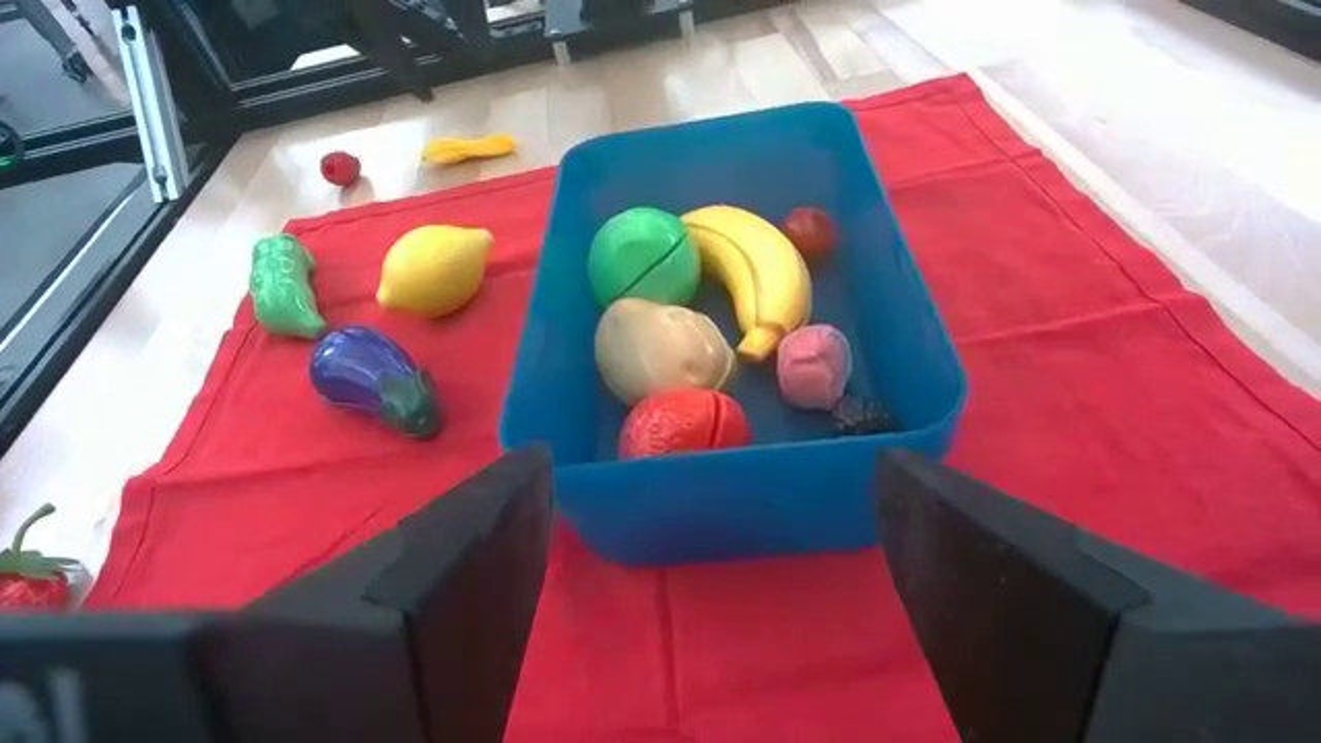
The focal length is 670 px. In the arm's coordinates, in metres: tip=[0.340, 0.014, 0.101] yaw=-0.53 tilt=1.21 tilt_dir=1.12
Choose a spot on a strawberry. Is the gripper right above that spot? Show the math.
Strawberry: at (34, 580)
Where the gripper would land: (776, 726)
Offset right in the picture: about -0.259 m
Offset up in the picture: about 0.057 m
Picture right, in the arm's axes = (cos(yaw), sin(yaw)) = (cos(-0.53), sin(-0.53)) = (0.863, -0.506)
Picture up, in the arm's axes = (-sin(yaw), cos(yaw)) = (0.506, 0.863)
Move = offset right * picture right + offset up * picture up = -0.259 * (0.863, -0.506) + 0.057 * (0.506, 0.863) = (-0.195, 0.180) m
Goal = tip + move = (0.340, 0.014) + (-0.195, 0.180) = (0.145, 0.194) m
Length of the move = sqrt((-0.195)^2 + 0.180^2) = 0.265 m
Lined up (within 0.02 m)? 0.265 >= 0.02, so no
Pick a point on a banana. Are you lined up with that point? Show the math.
Banana: at (750, 254)
Where the gripper would land: (776, 726)
Offset right in the picture: about 0.014 m (measured parallel to the ground, though from here the point appears left of the landing spot)
Offset up in the picture: about 0.170 m
Picture right, in the arm's axes = (cos(yaw), sin(yaw)) = (cos(-0.53), sin(-0.53)) = (0.863, -0.506)
Picture up, in the arm's axes = (-sin(yaw), cos(yaw)) = (0.506, 0.863)
Move = offset right * picture right + offset up * picture up = 0.014 * (0.863, -0.506) + 0.170 * (0.506, 0.863) = (0.098, 0.140) m
Goal = tip + move = (0.340, 0.014) + (0.098, 0.140) = (0.438, 0.154) m
Length of the move = sqrt(0.098^2 + 0.140^2) = 0.171 m
Lined up (within 0.02 m)? 0.171 >= 0.02, so no
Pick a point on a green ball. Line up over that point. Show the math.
Green ball: at (645, 261)
Where the gripper would land: (776, 726)
Offset right in the picture: about -0.029 m
Offset up in the picture: about 0.162 m
Picture right, in the arm's axes = (cos(yaw), sin(yaw)) = (cos(-0.53), sin(-0.53)) = (0.863, -0.506)
Picture up, in the arm's axes = (-sin(yaw), cos(yaw)) = (0.506, 0.863)
Move = offset right * picture right + offset up * picture up = -0.029 * (0.863, -0.506) + 0.162 * (0.506, 0.863) = (0.057, 0.154) m
Goal = tip + move = (0.340, 0.014) + (0.057, 0.154) = (0.397, 0.168) m
Length of the move = sqrt(0.057^2 + 0.154^2) = 0.164 m
Lined up before the move (within 0.02 m)? 0.164 >= 0.02, so no
